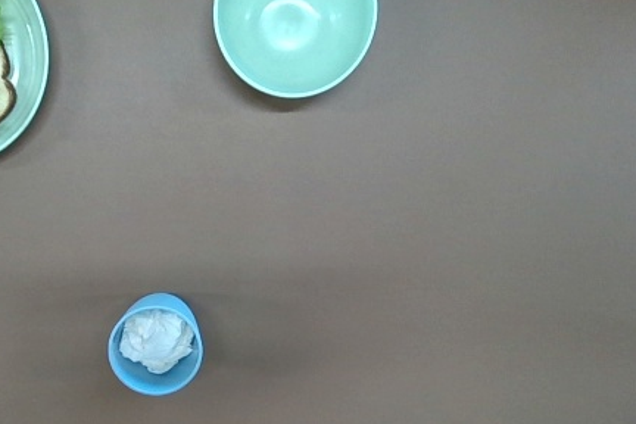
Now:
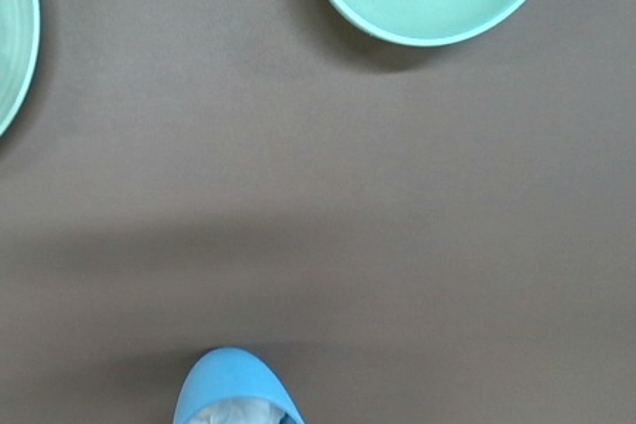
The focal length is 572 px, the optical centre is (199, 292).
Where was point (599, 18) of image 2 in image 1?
[417, 86]
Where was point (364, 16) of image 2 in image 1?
[252, 77]
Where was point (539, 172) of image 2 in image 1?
[380, 185]
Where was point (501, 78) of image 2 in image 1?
[353, 120]
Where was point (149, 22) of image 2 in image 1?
[120, 70]
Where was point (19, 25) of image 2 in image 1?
[35, 67]
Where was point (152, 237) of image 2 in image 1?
[115, 212]
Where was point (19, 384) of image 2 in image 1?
[17, 310]
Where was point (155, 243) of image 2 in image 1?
[116, 216]
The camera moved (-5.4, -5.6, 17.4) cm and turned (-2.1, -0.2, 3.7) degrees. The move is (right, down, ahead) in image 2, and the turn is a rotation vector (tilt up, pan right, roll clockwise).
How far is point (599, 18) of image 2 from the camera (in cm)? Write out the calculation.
In image 1: (417, 86)
Lens distortion: small
With the camera's turn undone = (417, 86) rotated by (2.1, 0.2, -3.7) degrees = (408, 48)
Parallax in x = 408 − 599 = -191 px
Pixels from centre = 408 − 199 = 209 px
Depth = (focal length × move right − pixels from centre × move ahead) ÷ parallax = (572 × (-5.4) − 209 × 17.4) ÷ (-191) = (-3088.8 − 3636.6) ÷ (-191) = -6725.4 ÷ (-191) = 35.2 cm
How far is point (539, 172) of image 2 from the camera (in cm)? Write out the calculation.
In image 1: (380, 185)
Lens distortion: small
With the camera's turn undone = (380, 185) rotated by (2.1, 0.2, -3.7) degrees = (376, 151)
Parallax in x = 376 − 539 = -163 px
Pixels from centre = 376 − 199 = 177 px
Depth = (focal length × move right − pixels from centre × move ahead) ÷ parallax = (572 × (-5.4) − 177 × 17.4) ÷ (-163) = (-3088.8 − 3079.8) ÷ (-163) = -6168.6 ÷ (-163) = 37.8 cm
